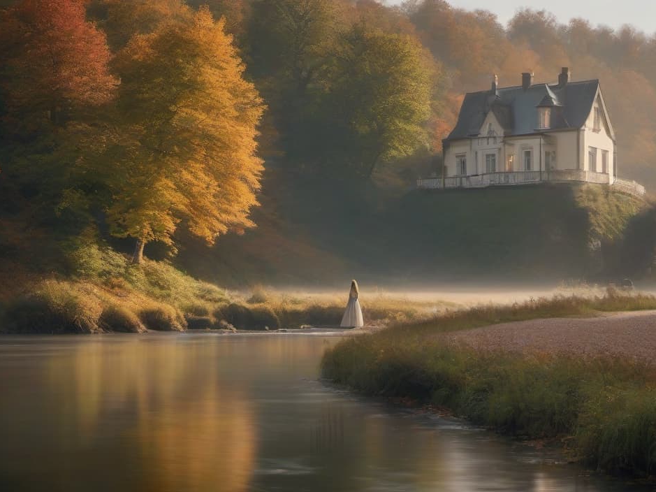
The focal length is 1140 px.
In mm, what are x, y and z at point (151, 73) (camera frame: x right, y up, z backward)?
(-8677, 8489, -56126)

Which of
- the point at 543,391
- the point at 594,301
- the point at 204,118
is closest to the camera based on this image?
the point at 543,391

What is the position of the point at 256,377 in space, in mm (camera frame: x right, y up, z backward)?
(-1790, -3292, -28574)

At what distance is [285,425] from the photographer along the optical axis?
64.8 feet

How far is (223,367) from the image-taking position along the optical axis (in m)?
31.2

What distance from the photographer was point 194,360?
33.5 m

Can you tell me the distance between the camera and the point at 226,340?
43527 millimetres

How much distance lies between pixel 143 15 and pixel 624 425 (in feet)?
204

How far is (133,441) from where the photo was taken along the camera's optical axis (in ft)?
58.8

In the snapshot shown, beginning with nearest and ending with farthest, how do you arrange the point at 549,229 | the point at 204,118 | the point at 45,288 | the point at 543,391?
the point at 543,391 < the point at 45,288 < the point at 204,118 < the point at 549,229

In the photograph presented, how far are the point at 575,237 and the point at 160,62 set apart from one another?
32.6 metres

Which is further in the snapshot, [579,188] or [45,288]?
[579,188]

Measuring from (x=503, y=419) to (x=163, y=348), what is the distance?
2174 centimetres

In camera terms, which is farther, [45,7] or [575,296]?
[45,7]

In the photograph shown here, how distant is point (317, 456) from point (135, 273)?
1511 inches

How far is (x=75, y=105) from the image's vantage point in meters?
57.0

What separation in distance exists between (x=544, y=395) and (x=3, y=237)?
38.4 m

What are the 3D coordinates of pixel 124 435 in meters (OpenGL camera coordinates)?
(-3.32, -3.09, -18.61)

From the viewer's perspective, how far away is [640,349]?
21451 millimetres

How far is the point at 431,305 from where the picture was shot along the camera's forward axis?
2232 inches

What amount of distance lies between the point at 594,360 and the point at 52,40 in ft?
144

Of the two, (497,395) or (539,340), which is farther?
(539,340)

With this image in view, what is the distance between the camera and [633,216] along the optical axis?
7878cm
